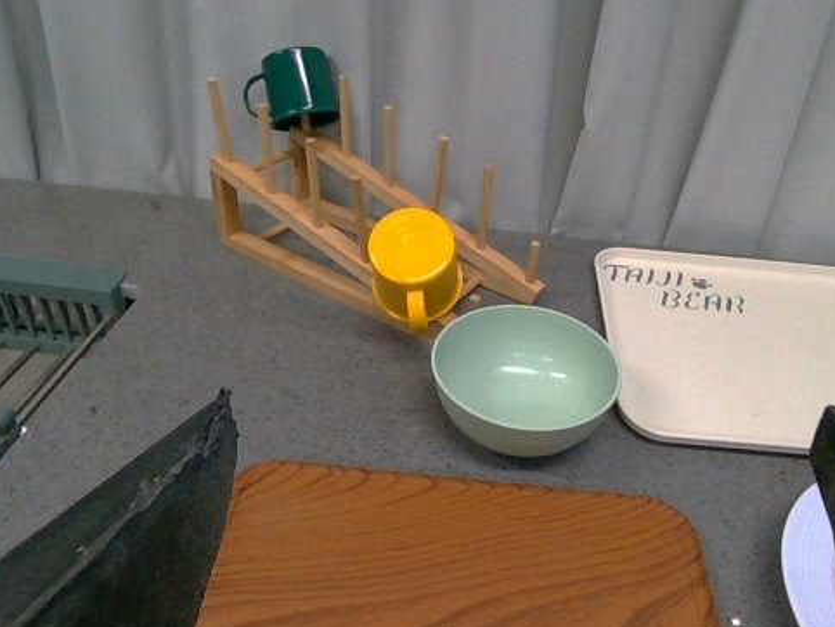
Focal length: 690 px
**Question:** Measure the sideways offset of the wooden board located at (456,603) from the jaws. No need to be exact. Answer in a sentence.
**Answer:** I'd say 1 centimetre left.

**Question:** tcp to the wooden board located at (456,603) along the approach axis, how far
No need to be exact. Tell me briefly.
**Answer:** About 17 centimetres along the axis.

